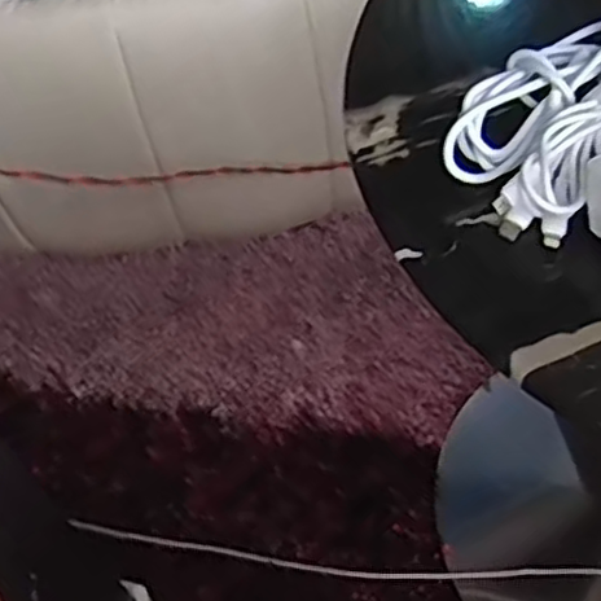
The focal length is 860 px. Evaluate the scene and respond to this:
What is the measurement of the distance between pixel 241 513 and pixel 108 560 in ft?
0.430

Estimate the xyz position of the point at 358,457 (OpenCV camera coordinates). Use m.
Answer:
(0.058, 0.158, 0.863)

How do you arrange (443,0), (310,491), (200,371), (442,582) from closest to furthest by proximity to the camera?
(443,0)
(442,582)
(310,491)
(200,371)

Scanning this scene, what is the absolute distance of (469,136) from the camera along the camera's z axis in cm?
37.5

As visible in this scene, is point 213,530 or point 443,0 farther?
point 213,530

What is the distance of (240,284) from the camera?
1.020 metres

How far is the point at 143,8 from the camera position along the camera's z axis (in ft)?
2.655

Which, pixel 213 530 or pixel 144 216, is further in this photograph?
pixel 144 216

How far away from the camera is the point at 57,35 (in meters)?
0.824

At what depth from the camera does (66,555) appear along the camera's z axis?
693 mm

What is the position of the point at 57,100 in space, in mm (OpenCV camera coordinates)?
(-243, -201, 869)

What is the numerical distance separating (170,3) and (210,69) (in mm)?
69

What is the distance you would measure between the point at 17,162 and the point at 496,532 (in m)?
0.622

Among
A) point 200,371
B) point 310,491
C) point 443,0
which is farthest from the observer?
point 200,371

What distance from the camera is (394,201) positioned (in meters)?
0.383

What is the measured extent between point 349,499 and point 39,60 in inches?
20.59

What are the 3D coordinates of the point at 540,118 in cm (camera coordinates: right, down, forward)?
(11.0, -8.4, 38.7)

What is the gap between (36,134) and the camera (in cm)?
89.2

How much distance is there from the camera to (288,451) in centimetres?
88.0

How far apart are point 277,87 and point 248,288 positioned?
0.904 feet

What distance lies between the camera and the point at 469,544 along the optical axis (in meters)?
0.865

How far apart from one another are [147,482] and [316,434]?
0.583ft
